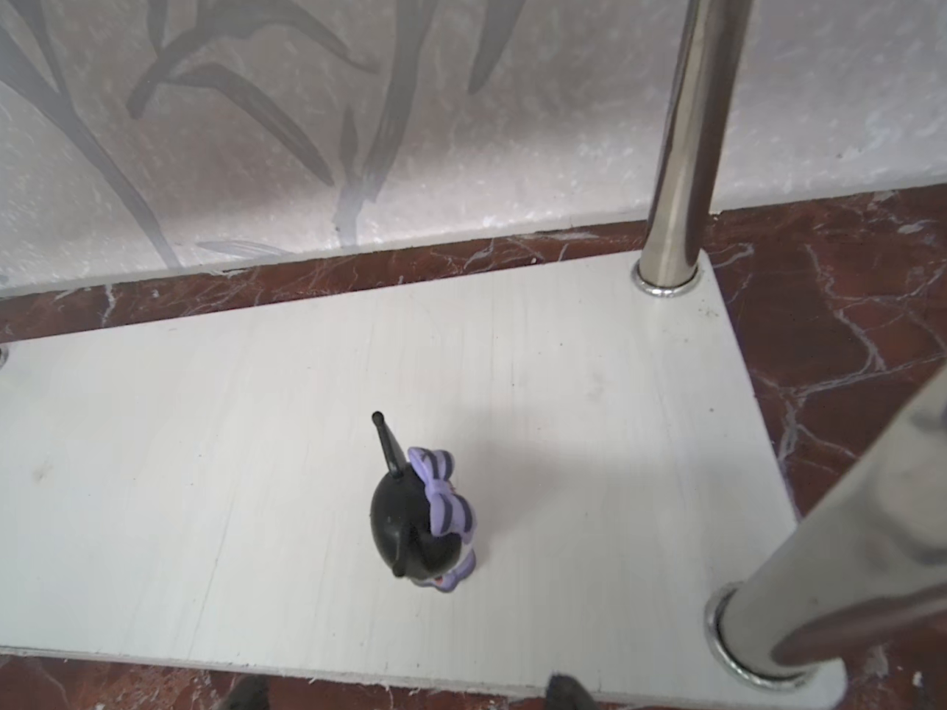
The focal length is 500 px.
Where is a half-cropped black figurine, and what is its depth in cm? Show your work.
Position in the image: (420, 516)
Edges: (372, 501), (467, 502)
Span in the image = sqrt((467 - 372)^2 + (502 - 501)^2) = 95 px
Physical span ≈ 3.1 cm
Distance = focal length * physical span / span in the image = 500 * 3.1 / 95 = 16.3 cm
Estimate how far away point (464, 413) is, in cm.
23.7
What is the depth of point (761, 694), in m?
0.154
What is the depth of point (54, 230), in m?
0.526
